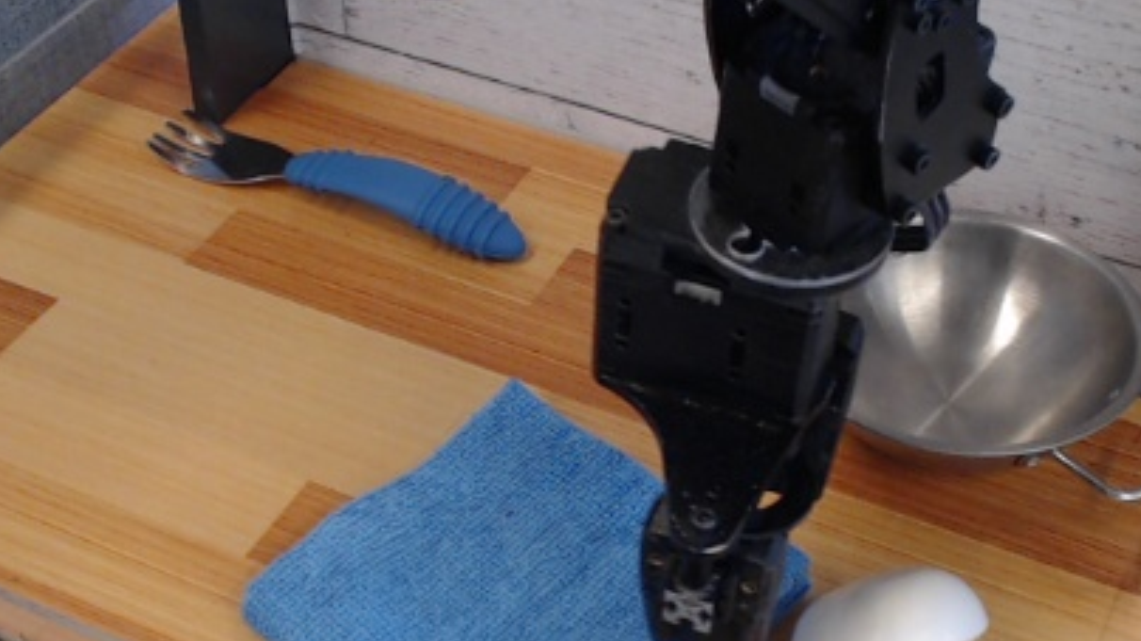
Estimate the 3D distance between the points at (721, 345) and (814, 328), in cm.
2.1
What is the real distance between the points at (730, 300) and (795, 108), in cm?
4.7
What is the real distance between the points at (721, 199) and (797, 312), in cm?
2.7
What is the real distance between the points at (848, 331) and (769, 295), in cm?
6.9
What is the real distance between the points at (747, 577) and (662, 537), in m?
0.019
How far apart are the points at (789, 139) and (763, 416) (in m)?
0.069
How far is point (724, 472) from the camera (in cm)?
34.8
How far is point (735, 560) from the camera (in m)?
0.353
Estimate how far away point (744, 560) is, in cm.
35.2
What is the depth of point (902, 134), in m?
0.300
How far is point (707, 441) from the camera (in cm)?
35.4
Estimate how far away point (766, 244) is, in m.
0.328
